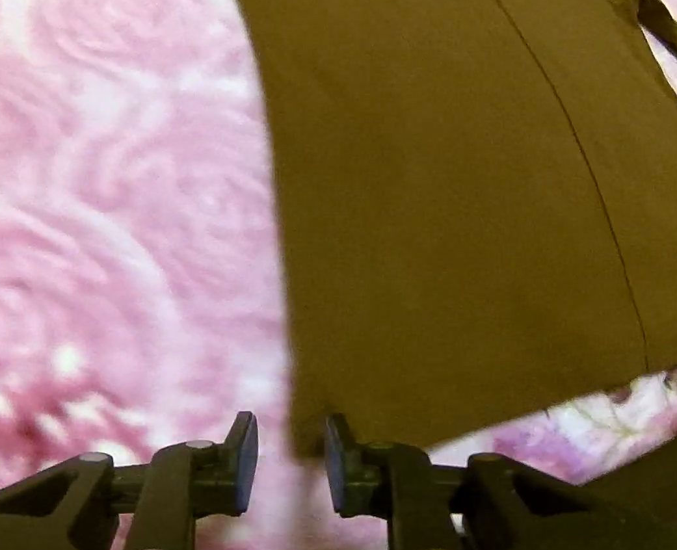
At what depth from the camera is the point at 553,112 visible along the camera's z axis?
0.316 m

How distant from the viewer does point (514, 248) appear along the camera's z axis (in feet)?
0.857

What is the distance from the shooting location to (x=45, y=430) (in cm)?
16.9

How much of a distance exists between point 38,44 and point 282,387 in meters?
0.252

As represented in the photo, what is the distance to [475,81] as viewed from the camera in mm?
301

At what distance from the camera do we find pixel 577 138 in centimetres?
31.4

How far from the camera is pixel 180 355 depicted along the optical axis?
0.200 metres

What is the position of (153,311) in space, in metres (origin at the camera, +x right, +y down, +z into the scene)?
(-0.081, 0.015, 0.203)

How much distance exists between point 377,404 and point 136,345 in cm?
10.9

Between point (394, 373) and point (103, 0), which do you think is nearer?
point (394, 373)

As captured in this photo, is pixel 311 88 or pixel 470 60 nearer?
pixel 311 88

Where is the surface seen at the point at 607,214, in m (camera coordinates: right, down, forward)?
(0.187, -0.044, 0.298)

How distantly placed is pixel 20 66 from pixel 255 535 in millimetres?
287

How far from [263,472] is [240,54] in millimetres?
227

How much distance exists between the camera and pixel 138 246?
210mm

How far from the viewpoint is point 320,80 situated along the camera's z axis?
0.875ft

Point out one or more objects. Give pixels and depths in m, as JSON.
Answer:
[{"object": "brown garment", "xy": [471, 187], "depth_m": 0.267}, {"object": "pink blanket", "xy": [48, 220], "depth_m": 0.202}]

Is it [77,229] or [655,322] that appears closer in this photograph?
[77,229]
